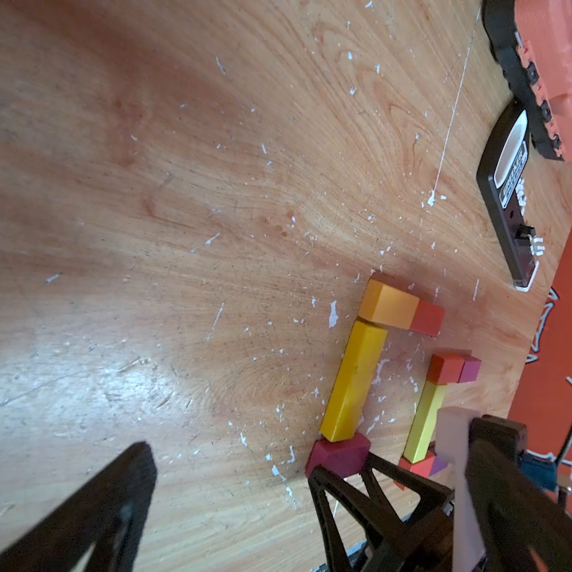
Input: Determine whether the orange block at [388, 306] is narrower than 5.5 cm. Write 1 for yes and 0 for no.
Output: 1
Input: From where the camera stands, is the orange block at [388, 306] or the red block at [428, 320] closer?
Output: orange block
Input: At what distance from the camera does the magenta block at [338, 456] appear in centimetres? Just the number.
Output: 26.1
